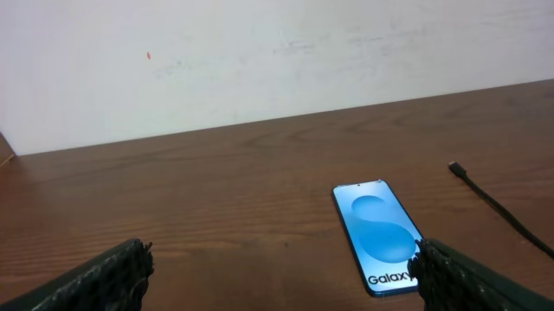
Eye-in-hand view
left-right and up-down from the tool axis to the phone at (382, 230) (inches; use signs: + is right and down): [4.5, 5.4]
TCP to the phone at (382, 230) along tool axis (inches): 6.7
